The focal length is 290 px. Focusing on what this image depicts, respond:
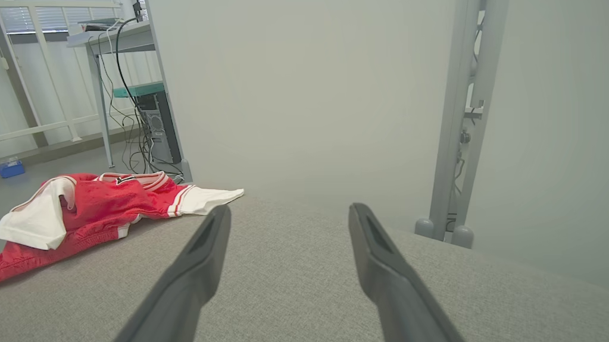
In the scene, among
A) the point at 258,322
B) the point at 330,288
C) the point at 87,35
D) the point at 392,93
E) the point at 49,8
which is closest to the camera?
the point at 258,322

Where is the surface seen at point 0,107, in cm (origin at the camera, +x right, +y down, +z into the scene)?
(-232.7, -49.7, 206.5)

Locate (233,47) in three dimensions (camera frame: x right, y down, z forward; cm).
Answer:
(-20.3, -35.0, 84.3)

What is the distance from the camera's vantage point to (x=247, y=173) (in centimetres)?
100.0

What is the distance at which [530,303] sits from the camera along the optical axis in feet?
0.92

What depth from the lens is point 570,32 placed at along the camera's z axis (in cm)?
44.9

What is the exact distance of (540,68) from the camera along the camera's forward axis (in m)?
0.48

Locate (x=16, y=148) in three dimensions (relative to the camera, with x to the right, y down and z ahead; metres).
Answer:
(-2.300, -0.183, 2.164)

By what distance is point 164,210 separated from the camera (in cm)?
44.9

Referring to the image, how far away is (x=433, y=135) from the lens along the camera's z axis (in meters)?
0.61

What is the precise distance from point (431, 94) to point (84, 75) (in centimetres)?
290.2

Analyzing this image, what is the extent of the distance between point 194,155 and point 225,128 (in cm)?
26.3

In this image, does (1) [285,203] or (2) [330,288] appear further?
(1) [285,203]

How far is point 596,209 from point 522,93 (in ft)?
0.74

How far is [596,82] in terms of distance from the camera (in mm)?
449

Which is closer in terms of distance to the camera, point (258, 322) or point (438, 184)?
point (258, 322)

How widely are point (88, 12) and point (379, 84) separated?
290.0 centimetres

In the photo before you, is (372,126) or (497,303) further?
(372,126)

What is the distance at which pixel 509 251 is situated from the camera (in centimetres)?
59.7

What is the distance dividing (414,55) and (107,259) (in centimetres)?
61.5

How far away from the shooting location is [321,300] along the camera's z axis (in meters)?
0.28

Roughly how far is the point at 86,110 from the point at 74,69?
35.3cm

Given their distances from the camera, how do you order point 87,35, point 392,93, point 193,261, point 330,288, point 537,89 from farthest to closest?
point 87,35
point 392,93
point 537,89
point 330,288
point 193,261
